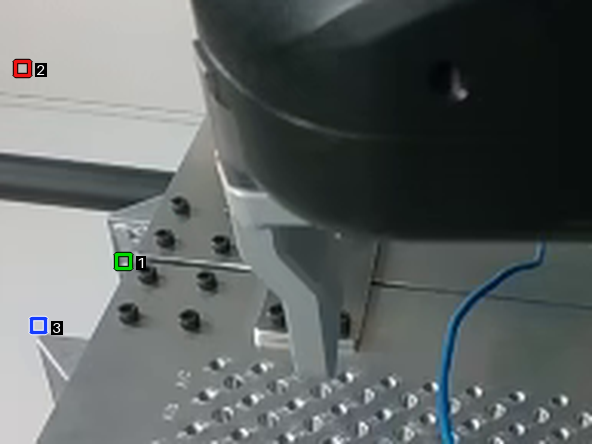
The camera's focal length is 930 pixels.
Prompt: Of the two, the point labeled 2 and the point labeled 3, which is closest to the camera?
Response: Looking at the point labeled 2 and the point labeled 3, what sits nearer the lens is the point labeled 3.

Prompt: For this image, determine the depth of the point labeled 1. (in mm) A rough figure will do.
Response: From where the picture was taken, the point labeled 1 is about 569 mm away.

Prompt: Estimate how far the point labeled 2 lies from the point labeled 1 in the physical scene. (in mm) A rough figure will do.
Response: The point labeled 1 and the point labeled 2 are 1415 mm apart.

